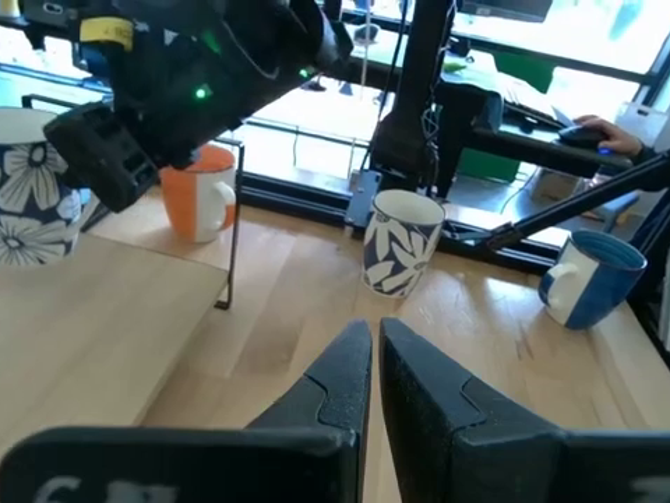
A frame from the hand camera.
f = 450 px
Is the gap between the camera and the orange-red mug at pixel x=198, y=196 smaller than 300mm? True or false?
false
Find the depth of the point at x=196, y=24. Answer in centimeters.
About 23.7cm.
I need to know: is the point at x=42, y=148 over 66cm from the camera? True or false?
false
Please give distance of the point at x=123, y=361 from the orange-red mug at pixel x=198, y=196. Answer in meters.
Looks like 0.226m.
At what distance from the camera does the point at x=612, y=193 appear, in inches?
It's about 22.6in away.
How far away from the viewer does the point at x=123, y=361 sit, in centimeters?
Close to 33.7cm.
